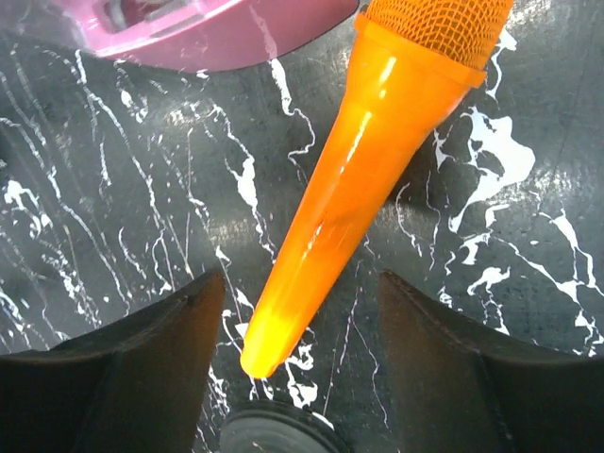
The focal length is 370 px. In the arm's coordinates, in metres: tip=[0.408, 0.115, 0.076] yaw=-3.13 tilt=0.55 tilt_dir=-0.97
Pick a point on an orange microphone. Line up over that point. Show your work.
Orange microphone: at (420, 54)
Where the gripper would land: (310, 261)
Gap right in the picture ≈ 0.037 m
Gap up in the picture ≈ 0.083 m
Picture right, in the arm's axes = (cos(yaw), sin(yaw)) = (cos(-3.13), sin(-3.13)) = (-1.000, -0.012)
Picture up, in the arm's axes = (-sin(yaw), cos(yaw)) = (0.012, -1.000)
Move = gap right × picture right + gap up × picture up = 0.037 × (-1.000, -0.012) + 0.083 × (0.012, -1.000) = (-0.036, -0.083) m
Target = tip + move = (0.408, 0.115) + (-0.036, -0.083) = (0.372, 0.032) m
Distance to move = √((-0.036)² + (-0.083)²) = 0.090 m
Lined up to begin with (within 0.02 m)? 0.090 ≥ 0.02, so no
